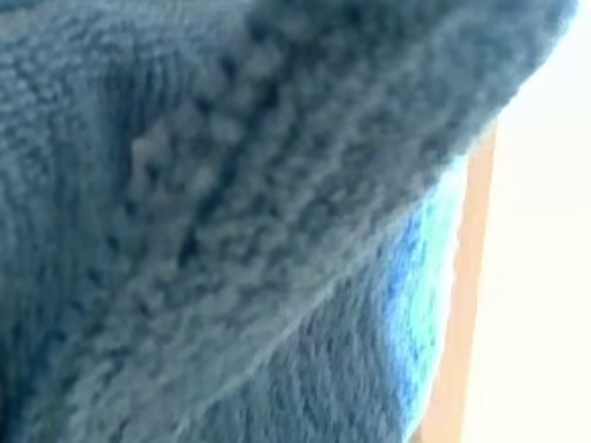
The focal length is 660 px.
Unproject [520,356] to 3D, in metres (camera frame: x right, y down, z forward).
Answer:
(0.134, 0.083, 0.422)

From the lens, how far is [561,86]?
32.8 cm

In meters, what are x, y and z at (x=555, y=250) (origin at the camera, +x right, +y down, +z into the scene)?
(0.136, 0.016, 0.376)

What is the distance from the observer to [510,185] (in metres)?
0.364

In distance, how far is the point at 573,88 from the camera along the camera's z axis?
32.7 cm

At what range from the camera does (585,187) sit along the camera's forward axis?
1.151ft

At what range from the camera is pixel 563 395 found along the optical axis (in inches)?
16.79

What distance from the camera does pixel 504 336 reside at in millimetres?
418

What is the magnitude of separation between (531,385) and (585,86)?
0.195m

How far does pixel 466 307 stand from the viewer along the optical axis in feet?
1.258

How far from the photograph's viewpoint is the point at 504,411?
451 millimetres

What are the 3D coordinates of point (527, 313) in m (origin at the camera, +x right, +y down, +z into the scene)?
(0.131, 0.054, 0.404)

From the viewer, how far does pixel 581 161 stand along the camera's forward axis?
34.5 centimetres
